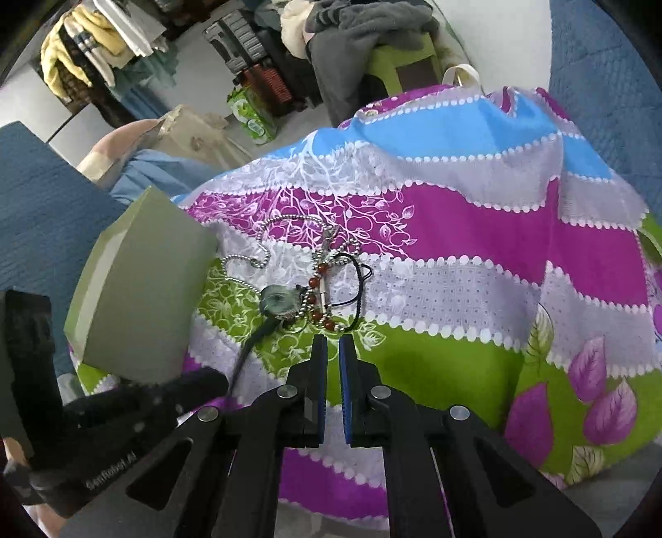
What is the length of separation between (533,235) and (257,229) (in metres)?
0.257

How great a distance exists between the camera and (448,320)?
0.468 feet

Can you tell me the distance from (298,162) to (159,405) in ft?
0.880

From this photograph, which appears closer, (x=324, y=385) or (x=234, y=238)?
(x=324, y=385)

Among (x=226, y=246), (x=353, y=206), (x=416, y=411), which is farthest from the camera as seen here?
(x=226, y=246)

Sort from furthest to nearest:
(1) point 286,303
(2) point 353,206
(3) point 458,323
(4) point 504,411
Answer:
(2) point 353,206 > (1) point 286,303 > (3) point 458,323 > (4) point 504,411

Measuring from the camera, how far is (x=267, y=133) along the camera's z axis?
1243mm

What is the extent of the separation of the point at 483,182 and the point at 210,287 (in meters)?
0.274

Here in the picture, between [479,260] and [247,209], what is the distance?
25.0 cm

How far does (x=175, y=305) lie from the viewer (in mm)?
216

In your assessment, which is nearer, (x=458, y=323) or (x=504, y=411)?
(x=504, y=411)

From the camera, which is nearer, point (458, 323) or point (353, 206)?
point (458, 323)

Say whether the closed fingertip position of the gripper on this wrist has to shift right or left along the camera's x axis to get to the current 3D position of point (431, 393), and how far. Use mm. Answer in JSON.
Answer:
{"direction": "right", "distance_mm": 59}

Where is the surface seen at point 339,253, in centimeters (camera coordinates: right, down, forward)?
(0.9, -1.9, 20.3)

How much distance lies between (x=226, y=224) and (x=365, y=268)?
0.527ft

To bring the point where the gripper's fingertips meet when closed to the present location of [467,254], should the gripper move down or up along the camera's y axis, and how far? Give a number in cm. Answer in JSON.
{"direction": "up", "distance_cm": 5.0}

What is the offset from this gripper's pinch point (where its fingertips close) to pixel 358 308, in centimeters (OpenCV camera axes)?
(1.9, -1.4, 4.5)

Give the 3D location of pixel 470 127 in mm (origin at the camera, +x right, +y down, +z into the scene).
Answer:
(133, -140, 182)

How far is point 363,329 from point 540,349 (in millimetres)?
117

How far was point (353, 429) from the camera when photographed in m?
0.068

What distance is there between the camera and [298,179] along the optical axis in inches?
9.99

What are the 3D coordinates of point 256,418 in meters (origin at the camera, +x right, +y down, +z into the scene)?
(-0.021, 0.042, 0.065)

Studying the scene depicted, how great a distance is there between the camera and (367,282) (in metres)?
0.184

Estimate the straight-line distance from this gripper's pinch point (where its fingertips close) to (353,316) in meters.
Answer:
0.050

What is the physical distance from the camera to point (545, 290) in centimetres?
10.3

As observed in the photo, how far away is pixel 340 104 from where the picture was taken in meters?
0.594

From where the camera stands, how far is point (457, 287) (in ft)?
0.475
